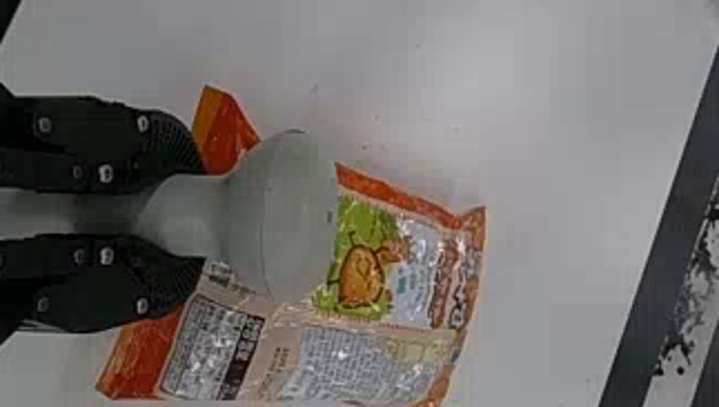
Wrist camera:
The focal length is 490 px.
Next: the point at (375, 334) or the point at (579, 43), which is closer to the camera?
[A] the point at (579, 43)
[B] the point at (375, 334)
[B]
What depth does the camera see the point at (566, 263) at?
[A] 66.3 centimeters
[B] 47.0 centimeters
[B]
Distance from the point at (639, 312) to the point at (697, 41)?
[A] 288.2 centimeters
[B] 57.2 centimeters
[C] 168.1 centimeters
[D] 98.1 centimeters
[C]
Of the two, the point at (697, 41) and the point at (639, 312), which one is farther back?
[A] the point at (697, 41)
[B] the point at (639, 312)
[B]
